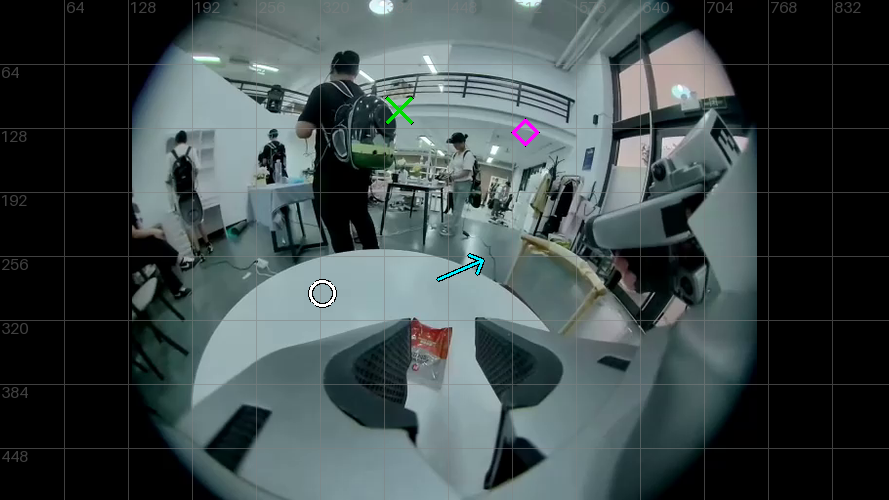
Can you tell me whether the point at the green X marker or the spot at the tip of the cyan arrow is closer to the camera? the spot at the tip of the cyan arrow
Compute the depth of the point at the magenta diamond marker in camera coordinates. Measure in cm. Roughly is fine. 297 cm
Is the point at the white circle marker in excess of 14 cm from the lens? yes
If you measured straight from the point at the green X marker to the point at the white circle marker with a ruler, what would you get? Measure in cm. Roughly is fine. 492 cm
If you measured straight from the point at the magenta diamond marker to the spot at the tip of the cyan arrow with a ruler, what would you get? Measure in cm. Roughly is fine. 356 cm
